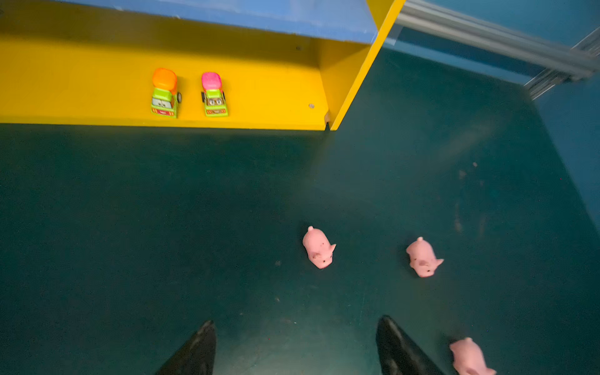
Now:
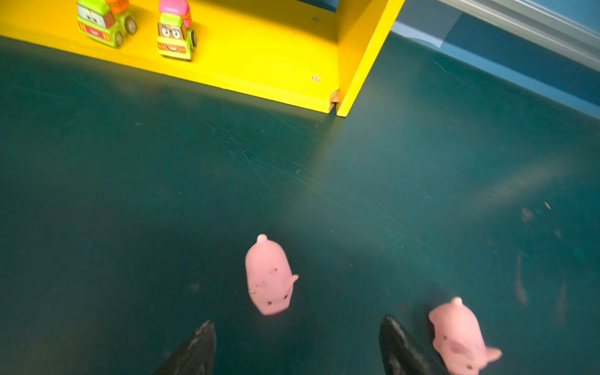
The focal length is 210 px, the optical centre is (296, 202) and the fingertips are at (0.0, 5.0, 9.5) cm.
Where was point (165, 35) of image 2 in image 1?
[211, 104]
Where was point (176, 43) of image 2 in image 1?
[219, 107]
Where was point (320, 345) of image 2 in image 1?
[351, 277]
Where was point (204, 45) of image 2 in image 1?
[230, 98]
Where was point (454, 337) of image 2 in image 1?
[420, 258]
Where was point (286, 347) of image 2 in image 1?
[334, 282]
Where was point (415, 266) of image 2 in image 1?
[395, 224]
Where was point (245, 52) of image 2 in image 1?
[259, 97]
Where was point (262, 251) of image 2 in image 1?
[314, 235]
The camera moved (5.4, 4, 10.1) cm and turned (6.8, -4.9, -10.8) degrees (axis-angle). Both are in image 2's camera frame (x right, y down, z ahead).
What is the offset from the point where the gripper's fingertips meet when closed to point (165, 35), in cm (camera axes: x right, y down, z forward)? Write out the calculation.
Same point in image 1: (211, 104)
Lens distortion: small
Without the rotation = (211, 104) rotated by (-6.8, 4.9, 10.8) degrees = (251, 124)
Shift in y = 124 - 35 = 89 px
Pixels from centre = 124 - 202 = -78 px
Depth = (focal length * move down - pixels from centre * move ahead) / shift = (210 * 4 - (-78) * 10.1) / 89 = (840 - (-787.8)) / 89 = 1627.8 / 89 = 18.3 cm
Right of the camera ~ -11.4 cm
Down from the camera ~ -13.6 cm
From the fingertips = (right, down, depth) - fingertips = (-11.4, -13.6, 18.3) - (0.0, 5.0, 9.5) = (-11.4, -18.6, 8.8) cm
Is that point where the fingertips would close? no
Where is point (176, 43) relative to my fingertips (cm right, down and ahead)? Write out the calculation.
Same point in image 1: (219, 107)
Lens distortion: small
Without the rotation = (219, 107) rotated by (-6.8, 4.9, 10.8) degrees = (257, 127)
Shift in y = 127 - 43 = 84 px
Pixels from centre = 127 - 202 = -75 px
Depth = (focal length * move down - pixels from centre * move ahead) / shift = (210 * 4 - (-75) * 10.1) / 84 = (840 - (-757.5)) / 84 = 1597.5 / 84 = 19.0 cm
Right of the camera ~ -10.8 cm
Down from the camera ~ -13.5 cm
From the fingertips = (right, down, depth) - fingertips = (-10.8, -13.5, 19.0) - (0.0, 5.0, 9.5) = (-10.8, -18.5, 9.5) cm
Is that point where the fingertips would close? no
